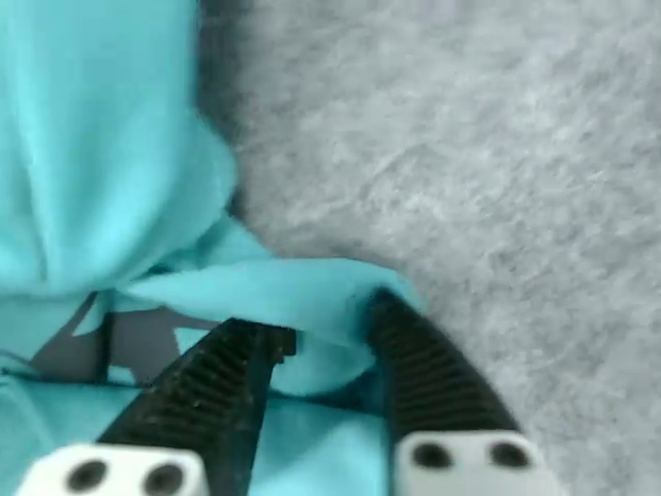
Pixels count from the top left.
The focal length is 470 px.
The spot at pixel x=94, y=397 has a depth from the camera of 12.4cm.
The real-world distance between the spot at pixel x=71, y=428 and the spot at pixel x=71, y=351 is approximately 2.1cm.
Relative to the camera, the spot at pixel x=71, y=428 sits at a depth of 12.2cm.
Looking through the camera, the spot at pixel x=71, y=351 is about 12.0cm away.
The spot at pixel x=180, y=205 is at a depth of 10.4cm.
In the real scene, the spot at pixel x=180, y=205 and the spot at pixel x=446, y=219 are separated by 6.1cm, point to point.
